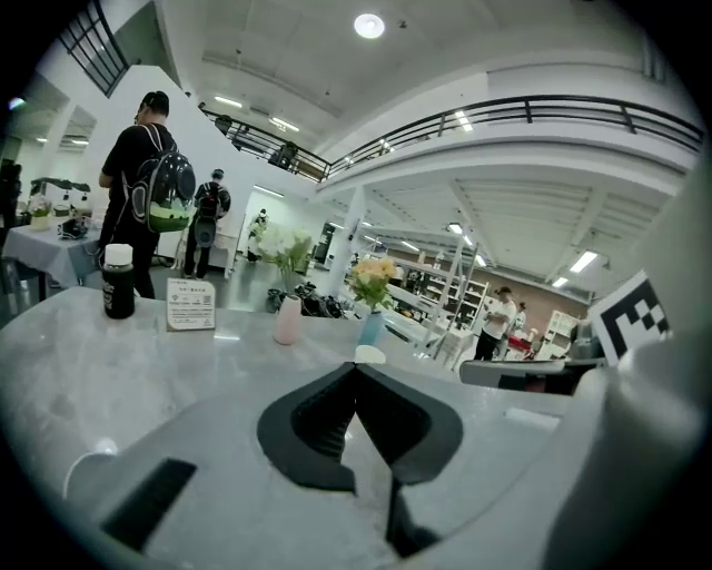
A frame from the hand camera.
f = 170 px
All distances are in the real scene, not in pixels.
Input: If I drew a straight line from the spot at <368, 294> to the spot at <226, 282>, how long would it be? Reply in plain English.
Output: They're about 287.9 cm apart.
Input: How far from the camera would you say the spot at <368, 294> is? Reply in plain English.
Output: 50.2 cm.
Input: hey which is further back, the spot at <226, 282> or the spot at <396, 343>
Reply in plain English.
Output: The spot at <226, 282> sits farther back.
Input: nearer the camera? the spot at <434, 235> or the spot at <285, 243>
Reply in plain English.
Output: That's the spot at <285, 243>.
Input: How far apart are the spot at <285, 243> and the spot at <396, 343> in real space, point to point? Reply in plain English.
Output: About 54.6 cm apart.
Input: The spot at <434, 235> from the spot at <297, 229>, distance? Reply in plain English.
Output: 193.5 cm or so.
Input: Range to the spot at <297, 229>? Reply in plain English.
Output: Around 34.1 cm.
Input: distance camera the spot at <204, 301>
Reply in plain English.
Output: About 32.2 cm.
